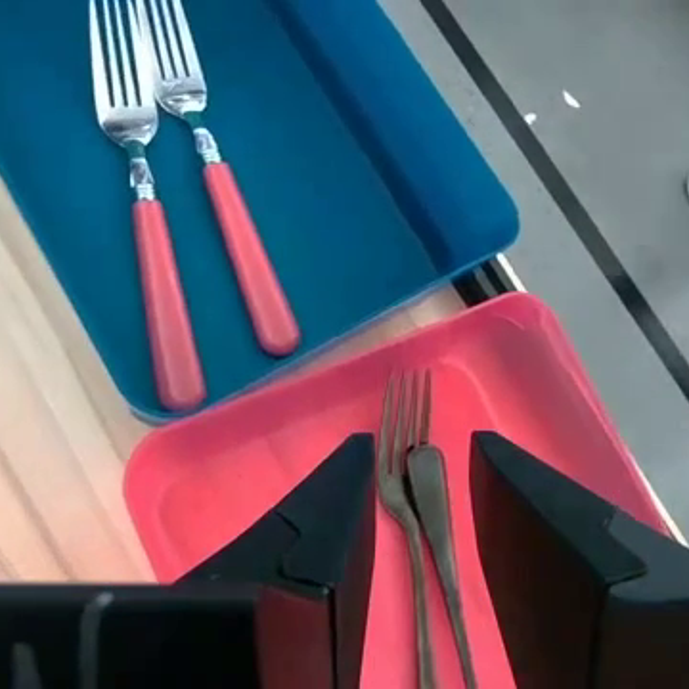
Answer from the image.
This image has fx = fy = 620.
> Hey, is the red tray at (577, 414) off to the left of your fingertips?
nope
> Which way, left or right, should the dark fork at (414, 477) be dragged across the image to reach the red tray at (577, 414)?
right
